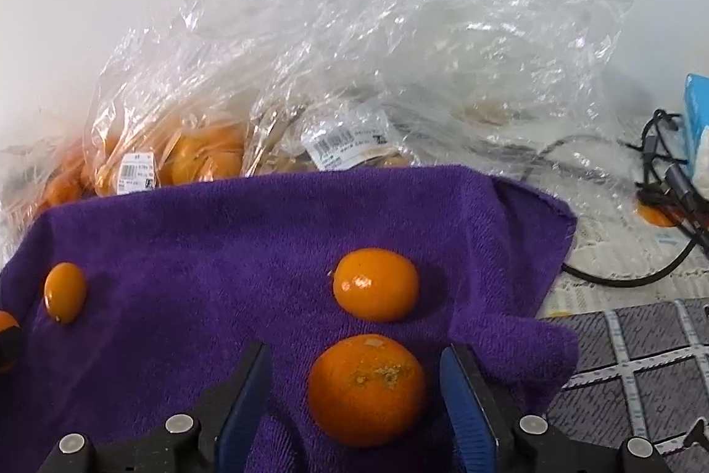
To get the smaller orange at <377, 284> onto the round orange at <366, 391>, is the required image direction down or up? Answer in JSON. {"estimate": "down"}
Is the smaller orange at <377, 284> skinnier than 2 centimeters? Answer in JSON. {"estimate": false}
